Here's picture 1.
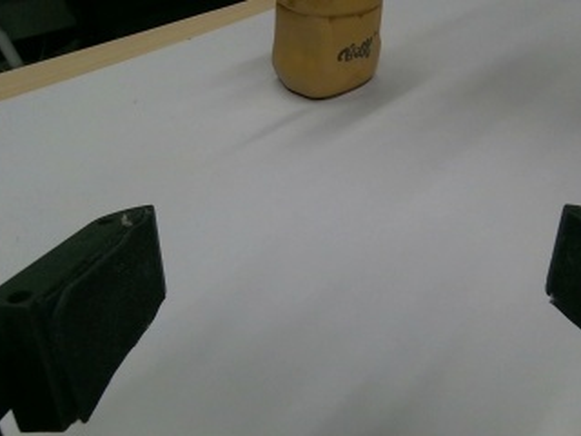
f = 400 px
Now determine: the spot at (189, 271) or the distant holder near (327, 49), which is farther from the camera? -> the distant holder near (327, 49)
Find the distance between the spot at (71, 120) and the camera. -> 29.4 cm
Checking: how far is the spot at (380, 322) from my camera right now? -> 16.9 cm
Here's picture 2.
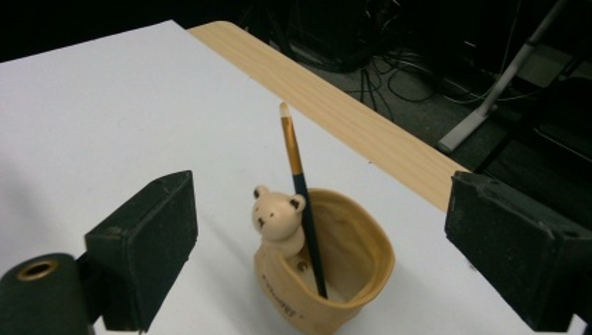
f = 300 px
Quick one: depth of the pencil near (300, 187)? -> 18.3 cm
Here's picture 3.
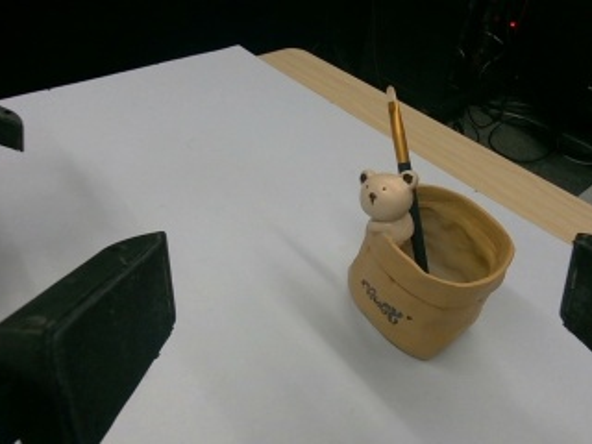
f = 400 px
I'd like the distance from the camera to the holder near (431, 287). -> 19.0 cm
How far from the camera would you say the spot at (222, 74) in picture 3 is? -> 51.1 cm
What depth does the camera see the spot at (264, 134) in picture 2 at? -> 34.0 cm
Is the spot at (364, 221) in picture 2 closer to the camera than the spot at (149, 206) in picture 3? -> yes
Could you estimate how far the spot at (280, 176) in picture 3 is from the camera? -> 36.6 cm
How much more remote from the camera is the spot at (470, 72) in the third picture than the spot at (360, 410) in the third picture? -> 145.6 cm
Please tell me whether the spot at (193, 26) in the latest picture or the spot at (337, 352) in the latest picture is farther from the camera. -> the spot at (193, 26) in the latest picture
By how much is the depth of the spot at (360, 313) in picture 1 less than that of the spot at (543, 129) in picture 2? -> 62.1 cm
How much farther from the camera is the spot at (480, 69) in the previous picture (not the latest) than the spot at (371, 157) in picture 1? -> 144.5 cm
